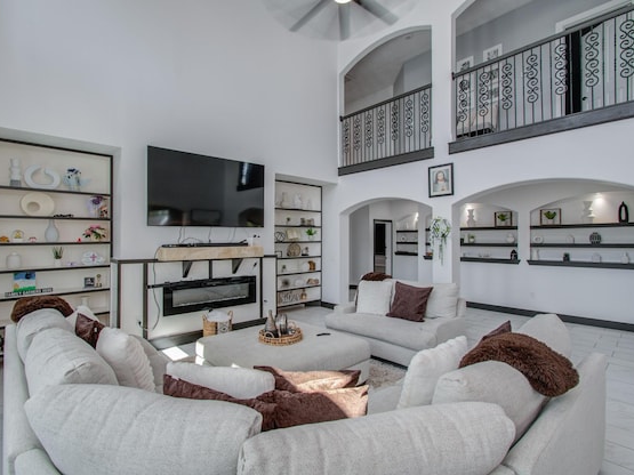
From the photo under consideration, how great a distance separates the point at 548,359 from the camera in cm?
140

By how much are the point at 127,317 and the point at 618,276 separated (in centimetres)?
687

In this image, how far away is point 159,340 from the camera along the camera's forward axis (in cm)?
423

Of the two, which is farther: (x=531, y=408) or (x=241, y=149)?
(x=241, y=149)

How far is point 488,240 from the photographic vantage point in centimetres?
678

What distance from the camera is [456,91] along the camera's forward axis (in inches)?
202

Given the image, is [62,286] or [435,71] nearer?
[62,286]

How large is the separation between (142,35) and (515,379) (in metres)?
5.16

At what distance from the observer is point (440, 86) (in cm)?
521

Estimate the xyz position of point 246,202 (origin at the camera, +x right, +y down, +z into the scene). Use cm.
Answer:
(-109, -53, 504)

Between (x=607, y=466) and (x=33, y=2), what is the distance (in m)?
6.31

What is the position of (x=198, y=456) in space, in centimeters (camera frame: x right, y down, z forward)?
(-28, 51, 77)

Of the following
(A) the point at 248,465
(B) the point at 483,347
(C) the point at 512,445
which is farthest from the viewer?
(B) the point at 483,347

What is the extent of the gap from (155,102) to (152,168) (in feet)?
3.06

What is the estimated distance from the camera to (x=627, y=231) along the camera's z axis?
17.3 ft

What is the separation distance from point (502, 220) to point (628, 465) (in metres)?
5.04

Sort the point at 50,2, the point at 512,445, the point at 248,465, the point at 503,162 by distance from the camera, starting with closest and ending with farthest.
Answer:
the point at 248,465 → the point at 512,445 → the point at 50,2 → the point at 503,162

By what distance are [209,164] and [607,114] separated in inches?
185

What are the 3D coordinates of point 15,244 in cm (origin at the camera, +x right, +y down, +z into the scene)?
(-340, 8, 358)

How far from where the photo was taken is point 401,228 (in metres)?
9.01

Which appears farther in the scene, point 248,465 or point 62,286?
point 62,286

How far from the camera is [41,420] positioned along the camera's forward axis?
943mm

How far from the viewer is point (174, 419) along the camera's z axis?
2.73ft
